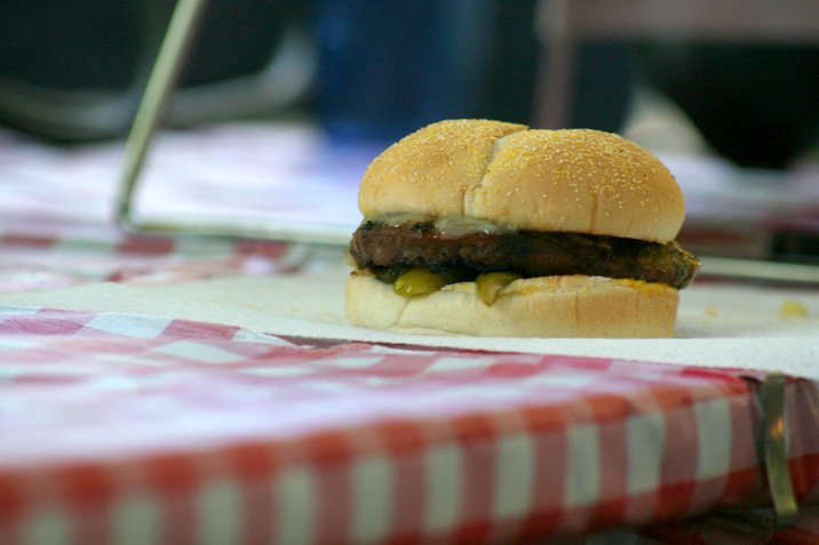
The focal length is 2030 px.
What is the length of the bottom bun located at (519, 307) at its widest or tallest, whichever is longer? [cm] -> ~10.5 cm
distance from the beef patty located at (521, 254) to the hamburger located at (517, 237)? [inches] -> ~0.2 in
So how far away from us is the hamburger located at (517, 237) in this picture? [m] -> ~0.645 m
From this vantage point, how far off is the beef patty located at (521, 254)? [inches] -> ~25.4 in
